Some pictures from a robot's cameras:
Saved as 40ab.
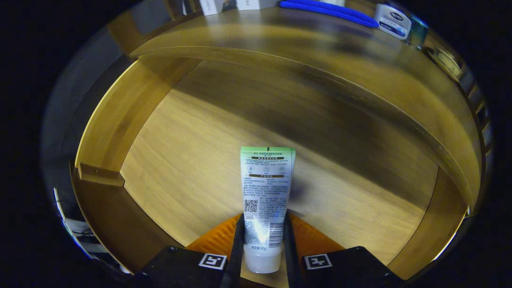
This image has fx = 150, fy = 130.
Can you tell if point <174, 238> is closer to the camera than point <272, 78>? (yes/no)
Yes

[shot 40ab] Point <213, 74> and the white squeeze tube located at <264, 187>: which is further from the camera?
point <213, 74>

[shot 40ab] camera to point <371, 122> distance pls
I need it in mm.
162

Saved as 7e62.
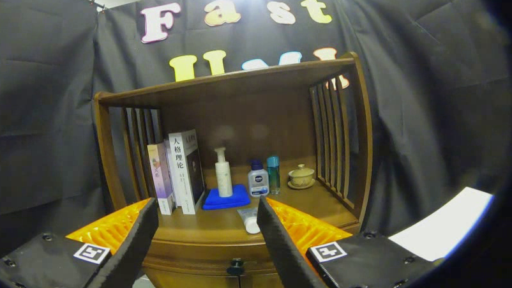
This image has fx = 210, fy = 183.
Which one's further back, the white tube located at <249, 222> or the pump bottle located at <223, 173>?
pump bottle

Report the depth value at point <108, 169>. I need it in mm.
365

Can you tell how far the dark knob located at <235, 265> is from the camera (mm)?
411

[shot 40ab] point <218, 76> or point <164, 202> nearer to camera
point <164, 202>

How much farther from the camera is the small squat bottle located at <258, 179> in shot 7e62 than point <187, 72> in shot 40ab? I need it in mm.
391

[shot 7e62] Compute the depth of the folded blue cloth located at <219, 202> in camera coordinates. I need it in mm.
574

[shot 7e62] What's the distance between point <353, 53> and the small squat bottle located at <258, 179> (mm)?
461

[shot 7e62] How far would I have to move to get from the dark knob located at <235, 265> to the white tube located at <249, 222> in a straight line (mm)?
136

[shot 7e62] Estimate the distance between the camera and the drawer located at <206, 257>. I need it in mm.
399

